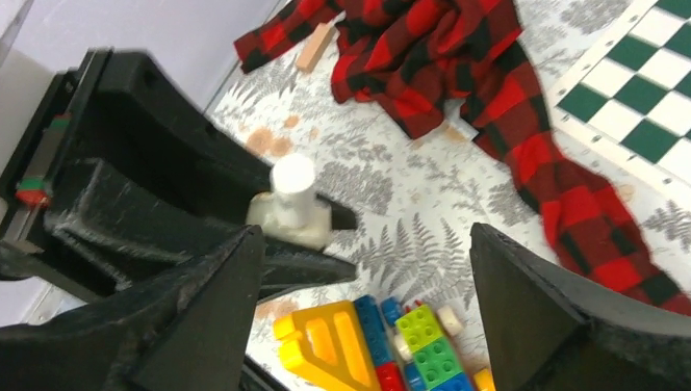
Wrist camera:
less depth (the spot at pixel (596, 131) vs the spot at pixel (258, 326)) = The spot at pixel (596, 131).
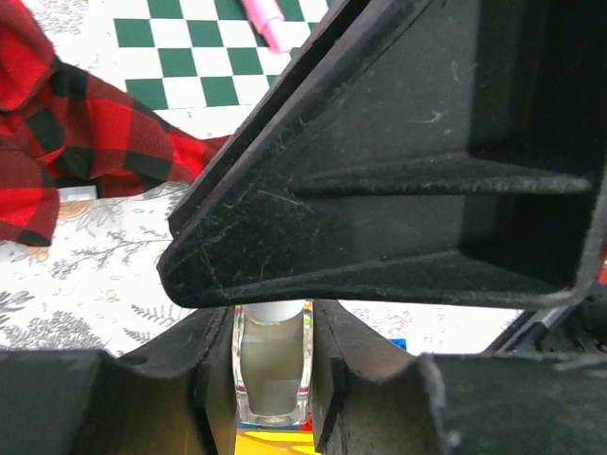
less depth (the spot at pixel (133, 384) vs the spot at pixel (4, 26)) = The spot at pixel (133, 384).
